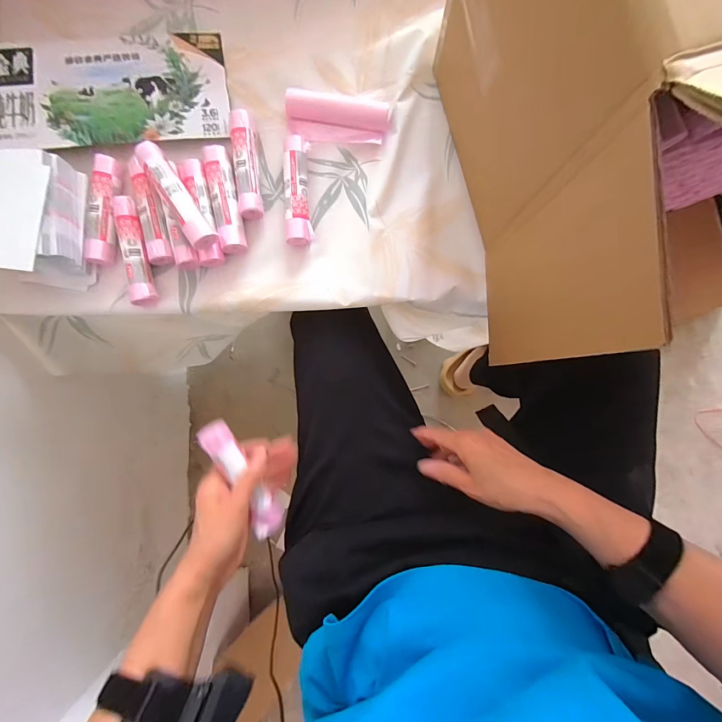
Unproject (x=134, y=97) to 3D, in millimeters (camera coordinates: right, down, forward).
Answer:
(-261, -302, 418)

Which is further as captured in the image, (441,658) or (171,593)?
(171,593)

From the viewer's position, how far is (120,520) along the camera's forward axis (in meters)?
0.62

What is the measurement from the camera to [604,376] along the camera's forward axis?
1.614 ft

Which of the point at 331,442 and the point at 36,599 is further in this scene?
the point at 36,599

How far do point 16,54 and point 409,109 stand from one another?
17.83 inches

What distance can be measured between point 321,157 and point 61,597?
0.69m

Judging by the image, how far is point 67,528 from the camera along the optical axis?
0.53 m

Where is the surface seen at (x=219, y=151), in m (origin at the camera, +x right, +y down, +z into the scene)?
(-0.164, -0.241, 0.419)

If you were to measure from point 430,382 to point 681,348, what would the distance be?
2.049 feet

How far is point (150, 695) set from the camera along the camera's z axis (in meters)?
0.26

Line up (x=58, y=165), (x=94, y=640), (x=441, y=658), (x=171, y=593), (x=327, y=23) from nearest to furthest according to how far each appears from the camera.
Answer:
1. (x=441, y=658)
2. (x=171, y=593)
3. (x=58, y=165)
4. (x=327, y=23)
5. (x=94, y=640)

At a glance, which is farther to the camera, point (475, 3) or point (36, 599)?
point (36, 599)

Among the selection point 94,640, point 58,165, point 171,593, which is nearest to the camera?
point 171,593

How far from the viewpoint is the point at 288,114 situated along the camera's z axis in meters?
0.43

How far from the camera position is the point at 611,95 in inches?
8.36

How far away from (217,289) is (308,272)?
10.7cm

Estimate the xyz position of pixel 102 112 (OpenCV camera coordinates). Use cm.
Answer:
(-29.3, -28.1, 41.2)

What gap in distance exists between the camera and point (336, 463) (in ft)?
1.29

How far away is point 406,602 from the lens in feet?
0.99

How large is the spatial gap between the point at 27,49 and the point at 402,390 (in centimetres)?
59.3

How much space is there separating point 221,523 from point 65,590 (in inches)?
15.23

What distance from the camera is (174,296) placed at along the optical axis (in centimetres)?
42.9
